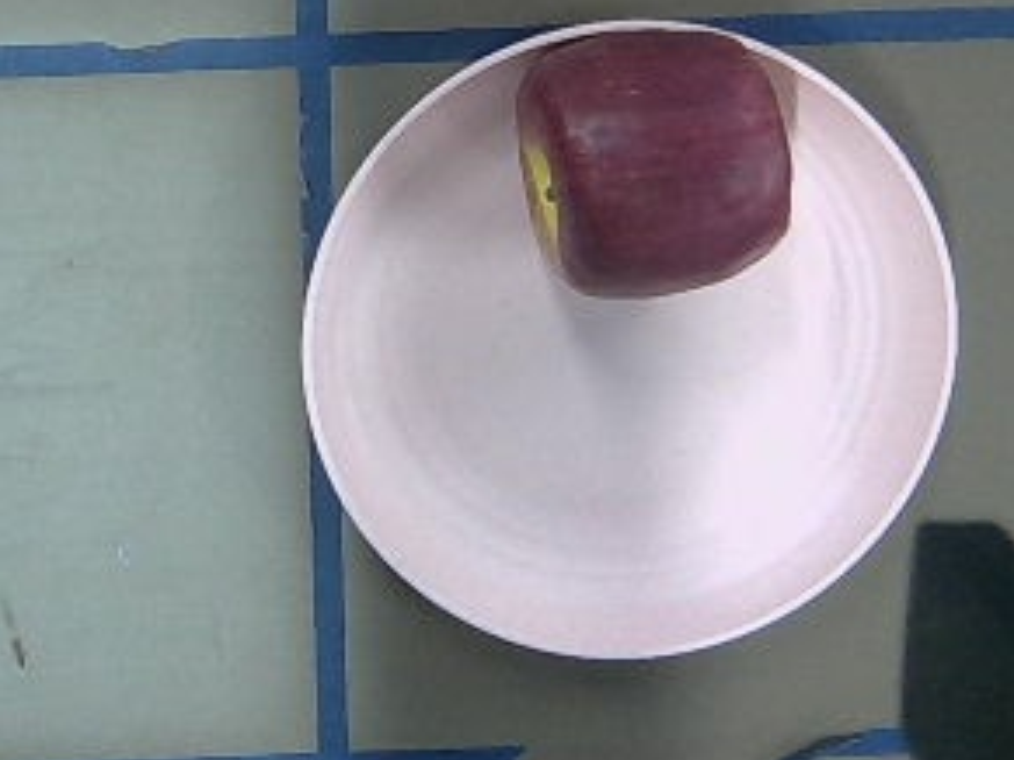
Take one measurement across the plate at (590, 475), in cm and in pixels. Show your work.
Physical size ≈ 19.8 cm
Edges: (304, 339), (956, 339)
Size in the image = 956 - 304 = 652 px
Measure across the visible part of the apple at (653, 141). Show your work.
Physical size ≈ 7.2 cm
Edges: (647, 34), (662, 295)
Size in the image = sqrt((662 - 647)^2 + (295 - 34)^2) = 261 px
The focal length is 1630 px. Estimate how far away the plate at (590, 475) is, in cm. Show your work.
Distance = focal length * physical size / size in the image = 1630 * 19.8 / 652 = 49.5 cm
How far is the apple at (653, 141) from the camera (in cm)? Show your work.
Distance = focal length * physical size / size in the image = 1630 * 7.2 / 261 = 45.0 cm
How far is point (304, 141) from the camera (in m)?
0.509
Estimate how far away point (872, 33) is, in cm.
50.5
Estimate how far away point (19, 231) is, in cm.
51.3
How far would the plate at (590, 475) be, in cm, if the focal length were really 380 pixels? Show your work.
Distance = focal length * physical size / size in the image = 380 * 19.8 / 652 = 11.5 cm
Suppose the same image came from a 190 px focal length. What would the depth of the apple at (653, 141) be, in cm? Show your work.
Distance = focal length * physical size / size in the image = 190 * 7.2 / 261 = 5.2 cm
